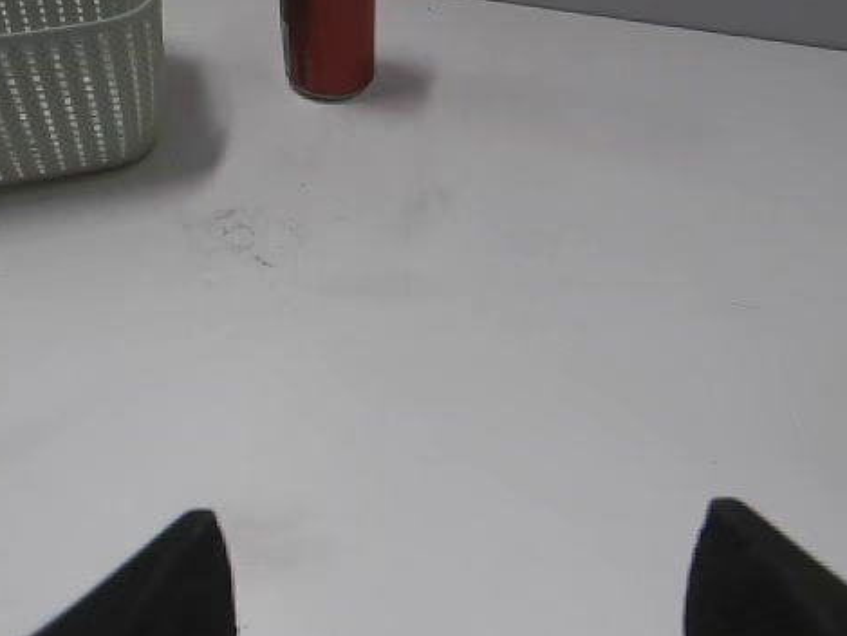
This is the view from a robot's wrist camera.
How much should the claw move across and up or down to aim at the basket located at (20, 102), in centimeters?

Left by 20.5 cm and up by 2.4 cm.

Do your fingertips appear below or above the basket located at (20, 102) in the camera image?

Below.

